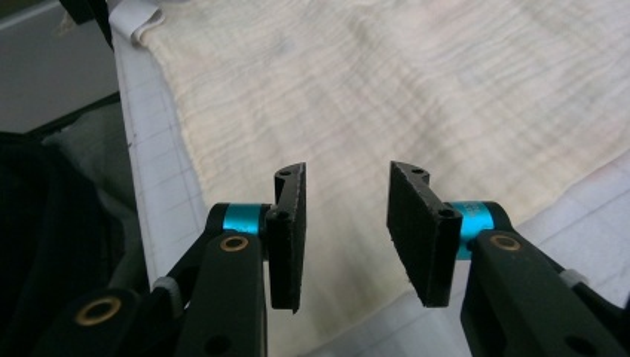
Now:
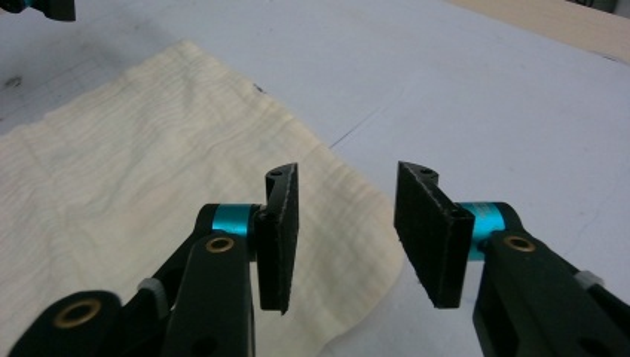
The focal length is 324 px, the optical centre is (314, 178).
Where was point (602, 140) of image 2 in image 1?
out of view
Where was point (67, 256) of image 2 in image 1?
[361, 42]
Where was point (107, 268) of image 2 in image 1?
[407, 50]
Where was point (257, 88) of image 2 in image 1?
out of view
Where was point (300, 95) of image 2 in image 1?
out of view
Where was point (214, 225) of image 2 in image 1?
on the gripper
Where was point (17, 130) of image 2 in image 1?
out of view
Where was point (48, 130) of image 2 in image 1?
out of view
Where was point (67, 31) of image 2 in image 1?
out of view
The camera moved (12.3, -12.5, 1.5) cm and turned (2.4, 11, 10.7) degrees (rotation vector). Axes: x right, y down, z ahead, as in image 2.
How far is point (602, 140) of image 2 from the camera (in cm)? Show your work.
Same point in image 1: out of view, so can't triangulate
Depth by eye ~ 18.6 cm
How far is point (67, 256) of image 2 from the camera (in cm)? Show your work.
Same point in image 1: (361, 42)
Lens distortion: small
With the camera's turn undone = (361, 42) rotated by (-2.4, -11, -10.7) degrees = (274, 57)
Shift in x = 274 - 67 = 207 px
Pixels from centre = 274 - 314 = -40 px
Depth = (focal length * move right - pixels from centre * move ahead) / shift = (324 * 12.3 - (-40) * 1.5) / 207 = (3985.2 - (-60)) / 207 = 4045.2 / 207 = 19.5 cm
